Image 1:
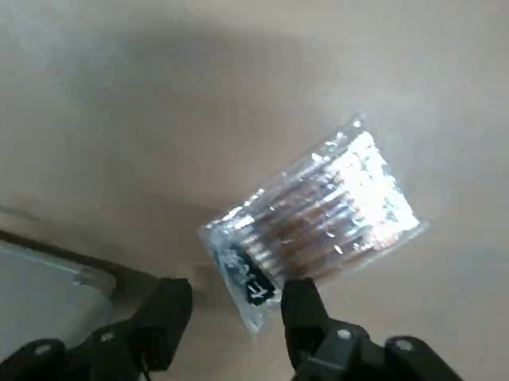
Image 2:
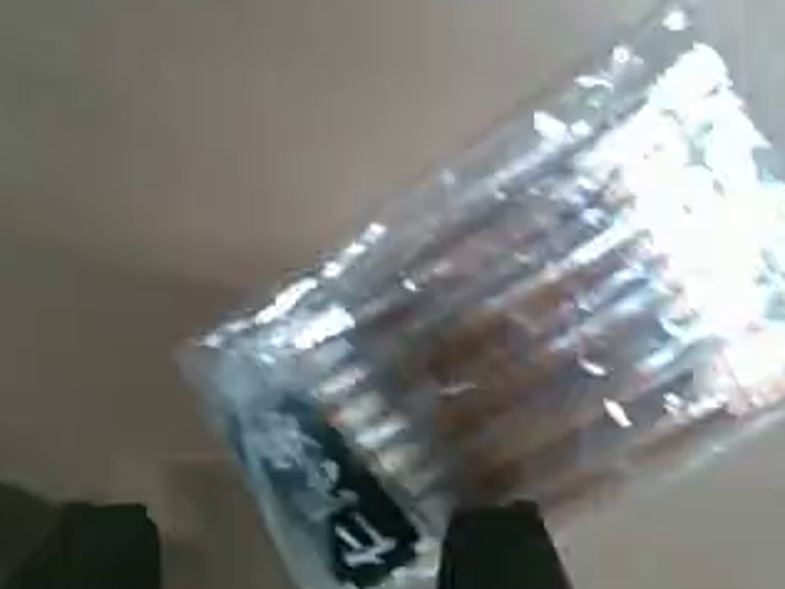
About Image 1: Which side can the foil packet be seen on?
Right.
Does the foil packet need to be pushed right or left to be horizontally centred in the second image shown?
Left.
